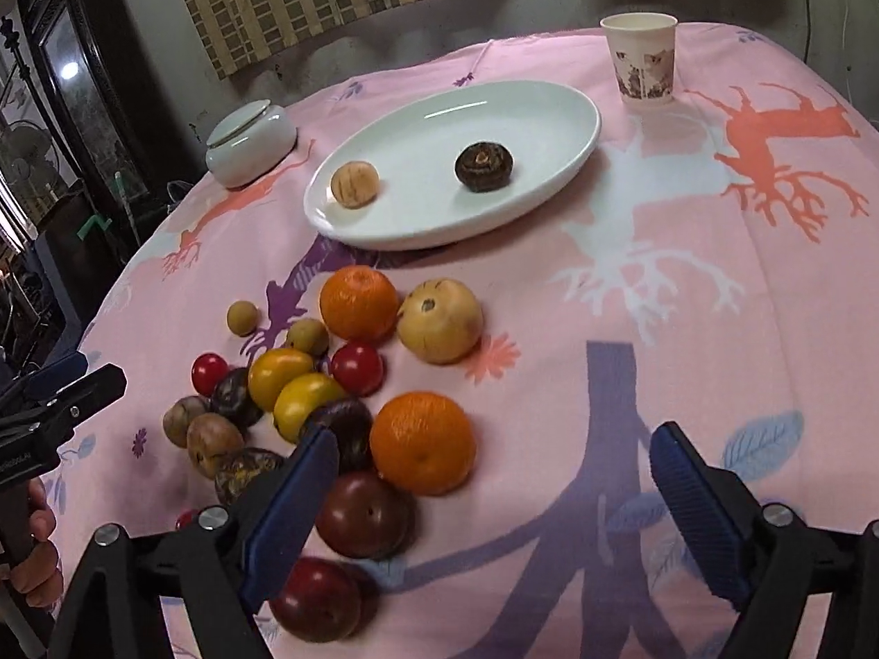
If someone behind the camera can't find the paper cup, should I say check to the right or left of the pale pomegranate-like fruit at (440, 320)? Right.
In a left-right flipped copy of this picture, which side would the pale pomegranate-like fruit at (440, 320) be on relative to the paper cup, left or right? Right.
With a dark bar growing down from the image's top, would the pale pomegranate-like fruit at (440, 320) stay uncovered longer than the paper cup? Yes.
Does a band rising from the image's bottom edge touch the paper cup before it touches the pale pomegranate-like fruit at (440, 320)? No.
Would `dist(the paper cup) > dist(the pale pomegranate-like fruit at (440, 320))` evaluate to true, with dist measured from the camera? Yes.
